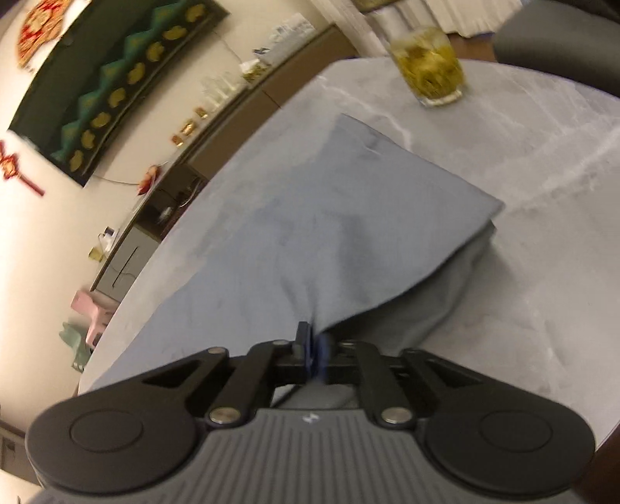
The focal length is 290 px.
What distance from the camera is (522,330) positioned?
119 millimetres

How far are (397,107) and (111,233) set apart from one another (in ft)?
6.66

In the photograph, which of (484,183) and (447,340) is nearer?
(447,340)

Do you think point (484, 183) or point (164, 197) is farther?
point (164, 197)

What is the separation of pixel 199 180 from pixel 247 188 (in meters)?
1.35

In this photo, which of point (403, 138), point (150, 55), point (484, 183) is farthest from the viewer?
point (150, 55)

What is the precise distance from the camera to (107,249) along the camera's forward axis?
1603mm

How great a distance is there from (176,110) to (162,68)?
1.019 feet

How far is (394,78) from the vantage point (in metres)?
0.34

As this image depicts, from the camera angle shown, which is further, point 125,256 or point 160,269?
point 125,256

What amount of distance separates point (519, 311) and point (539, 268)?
1.13 inches

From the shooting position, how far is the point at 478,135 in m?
0.20

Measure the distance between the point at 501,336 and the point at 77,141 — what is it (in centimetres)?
206.6

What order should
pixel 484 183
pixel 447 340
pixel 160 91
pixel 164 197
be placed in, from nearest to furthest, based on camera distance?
pixel 447 340
pixel 484 183
pixel 160 91
pixel 164 197

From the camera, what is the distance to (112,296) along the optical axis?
167.3 centimetres

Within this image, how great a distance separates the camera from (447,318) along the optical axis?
0.496 ft

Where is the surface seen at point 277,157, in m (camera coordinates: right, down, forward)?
(-0.052, -0.168, 0.431)

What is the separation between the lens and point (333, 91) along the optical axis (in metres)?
0.44

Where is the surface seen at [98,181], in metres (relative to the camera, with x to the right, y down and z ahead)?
(-1.446, -0.563, 1.510)

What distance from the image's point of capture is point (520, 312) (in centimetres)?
12.4

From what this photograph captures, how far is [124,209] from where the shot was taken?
1.71 meters

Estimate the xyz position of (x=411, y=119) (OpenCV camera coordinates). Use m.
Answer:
(0.106, -0.152, 0.263)

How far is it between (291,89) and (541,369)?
1.61 metres
